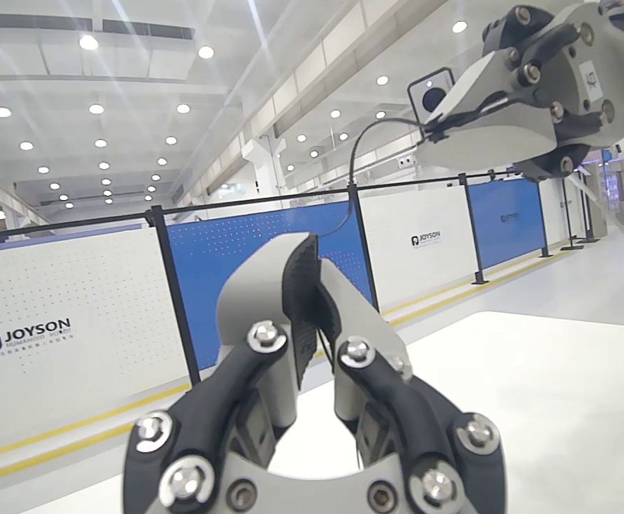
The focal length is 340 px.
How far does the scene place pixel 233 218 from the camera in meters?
2.145

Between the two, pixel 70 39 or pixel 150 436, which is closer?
pixel 150 436

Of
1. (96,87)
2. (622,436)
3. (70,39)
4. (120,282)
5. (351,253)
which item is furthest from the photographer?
(96,87)

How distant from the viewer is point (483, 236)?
3.203m

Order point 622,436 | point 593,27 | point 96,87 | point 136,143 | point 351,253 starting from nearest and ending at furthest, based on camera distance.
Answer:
point 593,27 < point 622,436 < point 351,253 < point 96,87 < point 136,143

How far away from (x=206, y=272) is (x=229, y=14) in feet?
14.483

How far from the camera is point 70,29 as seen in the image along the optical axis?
13.663 feet

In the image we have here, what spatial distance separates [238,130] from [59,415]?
574.8 centimetres

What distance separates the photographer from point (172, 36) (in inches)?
186.40

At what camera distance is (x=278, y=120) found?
659.0 centimetres

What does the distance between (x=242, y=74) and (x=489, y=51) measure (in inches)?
249.61

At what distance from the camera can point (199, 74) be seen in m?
5.454

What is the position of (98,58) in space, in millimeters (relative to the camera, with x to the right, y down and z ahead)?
(-3069, -2858, 4680)

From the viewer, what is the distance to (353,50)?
17.095 ft

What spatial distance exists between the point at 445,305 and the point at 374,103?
4.346 metres

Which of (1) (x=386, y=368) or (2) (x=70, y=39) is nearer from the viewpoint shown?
(1) (x=386, y=368)

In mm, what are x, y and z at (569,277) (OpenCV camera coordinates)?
(2161, 171, 2781)

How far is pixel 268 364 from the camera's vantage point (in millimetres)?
85

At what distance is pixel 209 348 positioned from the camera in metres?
2.044

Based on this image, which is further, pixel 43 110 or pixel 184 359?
pixel 43 110

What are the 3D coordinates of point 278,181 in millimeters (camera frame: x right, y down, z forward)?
(-653, -1487, 6640)

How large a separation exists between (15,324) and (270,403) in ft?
7.109

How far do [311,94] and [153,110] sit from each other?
2801 mm
